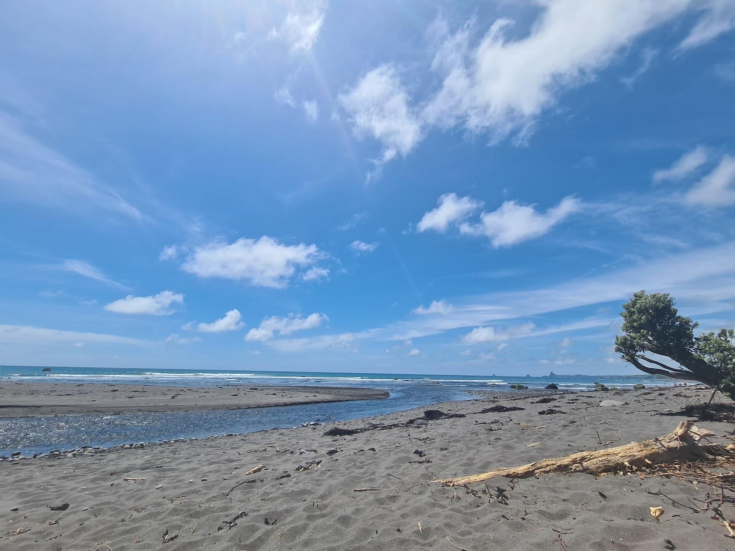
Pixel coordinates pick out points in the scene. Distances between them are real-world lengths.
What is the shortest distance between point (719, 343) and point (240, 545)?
1566 centimetres

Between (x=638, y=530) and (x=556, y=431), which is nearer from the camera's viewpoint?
(x=638, y=530)

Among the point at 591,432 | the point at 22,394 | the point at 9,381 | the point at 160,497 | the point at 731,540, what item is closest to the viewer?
the point at 731,540

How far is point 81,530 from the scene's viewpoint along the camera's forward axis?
5.50m

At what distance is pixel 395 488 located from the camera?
6547mm

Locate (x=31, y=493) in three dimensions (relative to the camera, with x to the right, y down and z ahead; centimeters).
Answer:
(-726, 471, 737)

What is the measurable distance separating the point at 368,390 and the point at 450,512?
1999 inches

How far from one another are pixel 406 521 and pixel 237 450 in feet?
25.7

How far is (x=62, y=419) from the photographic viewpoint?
18062mm

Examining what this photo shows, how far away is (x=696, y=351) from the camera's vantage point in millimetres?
12992

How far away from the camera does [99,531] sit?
542cm

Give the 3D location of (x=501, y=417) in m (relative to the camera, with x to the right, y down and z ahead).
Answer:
(6.14, 6.52, 15.64)

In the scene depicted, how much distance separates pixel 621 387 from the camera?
52.3 metres

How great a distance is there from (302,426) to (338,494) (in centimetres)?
1147

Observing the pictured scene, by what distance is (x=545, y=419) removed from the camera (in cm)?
1374

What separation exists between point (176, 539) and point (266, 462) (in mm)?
4237

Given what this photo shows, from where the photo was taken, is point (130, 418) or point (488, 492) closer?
point (488, 492)

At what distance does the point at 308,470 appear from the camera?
26.8 feet

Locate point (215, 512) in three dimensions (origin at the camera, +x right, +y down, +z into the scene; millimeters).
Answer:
(-2609, 4077, 5859)

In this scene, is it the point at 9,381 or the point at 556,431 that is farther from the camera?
the point at 9,381

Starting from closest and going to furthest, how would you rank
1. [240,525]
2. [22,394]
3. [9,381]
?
[240,525], [22,394], [9,381]

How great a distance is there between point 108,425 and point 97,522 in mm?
14051

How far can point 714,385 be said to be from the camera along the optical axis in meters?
12.4
